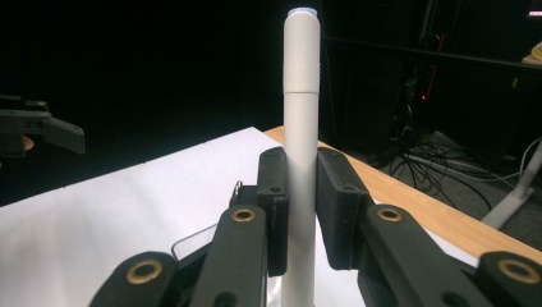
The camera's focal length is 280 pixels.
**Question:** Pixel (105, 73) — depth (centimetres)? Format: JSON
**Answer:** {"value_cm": 87.8}

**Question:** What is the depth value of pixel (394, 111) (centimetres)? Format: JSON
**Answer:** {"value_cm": 160.9}

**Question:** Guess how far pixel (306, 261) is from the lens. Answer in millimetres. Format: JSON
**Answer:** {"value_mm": 88}

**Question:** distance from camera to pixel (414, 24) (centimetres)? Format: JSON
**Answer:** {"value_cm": 167.2}

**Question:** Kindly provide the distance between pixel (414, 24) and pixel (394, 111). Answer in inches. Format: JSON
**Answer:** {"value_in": 22.2}

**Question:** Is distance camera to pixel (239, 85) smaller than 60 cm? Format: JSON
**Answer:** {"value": false}

